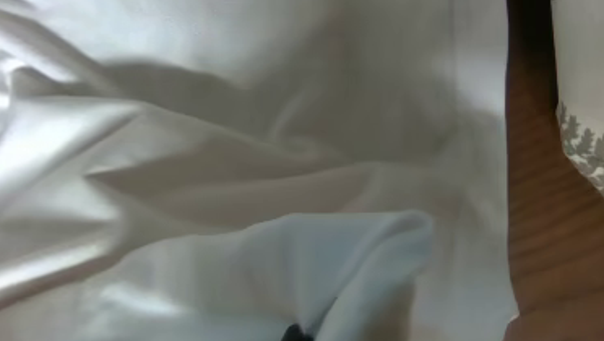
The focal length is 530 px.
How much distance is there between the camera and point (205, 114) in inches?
8.66

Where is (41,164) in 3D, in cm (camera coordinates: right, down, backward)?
(-11.2, -0.2, -23.1)

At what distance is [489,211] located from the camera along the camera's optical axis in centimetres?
20.2

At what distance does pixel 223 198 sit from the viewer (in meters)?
0.218

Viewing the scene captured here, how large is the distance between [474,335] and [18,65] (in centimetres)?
21.7

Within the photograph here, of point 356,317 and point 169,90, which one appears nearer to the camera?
point 356,317

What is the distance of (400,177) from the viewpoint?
206 mm

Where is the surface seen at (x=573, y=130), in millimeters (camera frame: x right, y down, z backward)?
(92, -13, -173)

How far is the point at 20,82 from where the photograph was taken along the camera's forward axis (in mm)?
223

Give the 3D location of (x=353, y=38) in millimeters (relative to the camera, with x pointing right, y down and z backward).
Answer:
(20, -52, -207)

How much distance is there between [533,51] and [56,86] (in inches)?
7.61

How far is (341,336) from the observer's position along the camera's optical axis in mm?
85

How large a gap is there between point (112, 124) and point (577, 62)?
178 mm

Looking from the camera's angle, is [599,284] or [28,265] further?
[28,265]

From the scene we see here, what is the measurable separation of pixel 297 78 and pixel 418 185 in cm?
6.4

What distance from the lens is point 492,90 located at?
0.194m

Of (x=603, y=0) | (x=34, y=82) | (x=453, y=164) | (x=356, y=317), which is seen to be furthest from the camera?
(x=34, y=82)

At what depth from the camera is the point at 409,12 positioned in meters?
0.199

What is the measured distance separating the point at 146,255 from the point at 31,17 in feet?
0.360

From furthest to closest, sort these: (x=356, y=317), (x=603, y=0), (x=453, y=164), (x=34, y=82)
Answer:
1. (x=34, y=82)
2. (x=453, y=164)
3. (x=603, y=0)
4. (x=356, y=317)

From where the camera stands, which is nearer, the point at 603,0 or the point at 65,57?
the point at 603,0

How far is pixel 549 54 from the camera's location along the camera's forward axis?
0.199 metres

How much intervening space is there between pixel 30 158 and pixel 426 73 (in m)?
0.170
